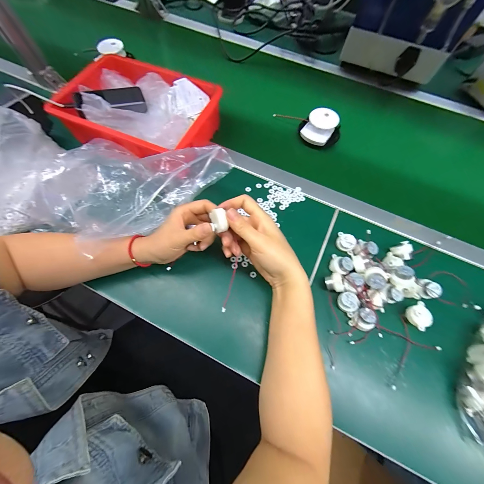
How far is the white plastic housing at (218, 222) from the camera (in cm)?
30.2
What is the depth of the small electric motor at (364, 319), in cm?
35.4
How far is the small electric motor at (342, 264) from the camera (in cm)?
38.7
